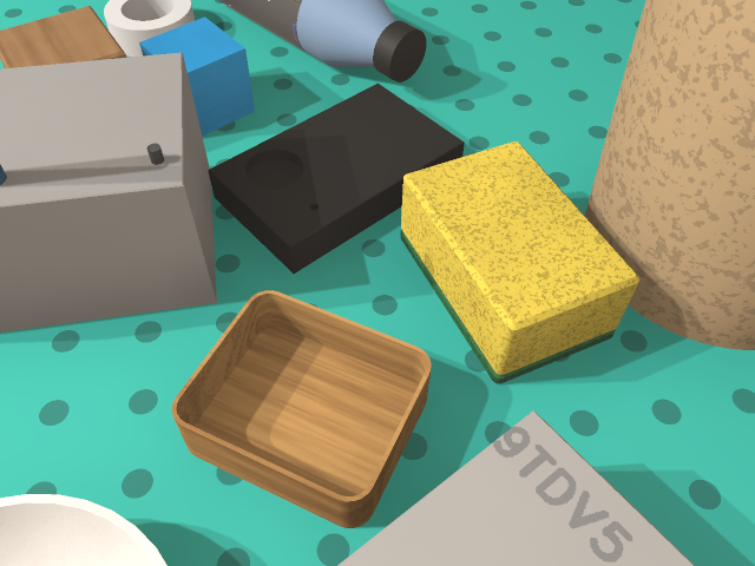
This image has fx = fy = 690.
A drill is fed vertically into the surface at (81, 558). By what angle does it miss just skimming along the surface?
47°

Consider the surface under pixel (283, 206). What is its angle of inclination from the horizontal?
0°

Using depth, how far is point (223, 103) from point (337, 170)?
8.7 cm

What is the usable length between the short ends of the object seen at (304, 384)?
7.5 cm

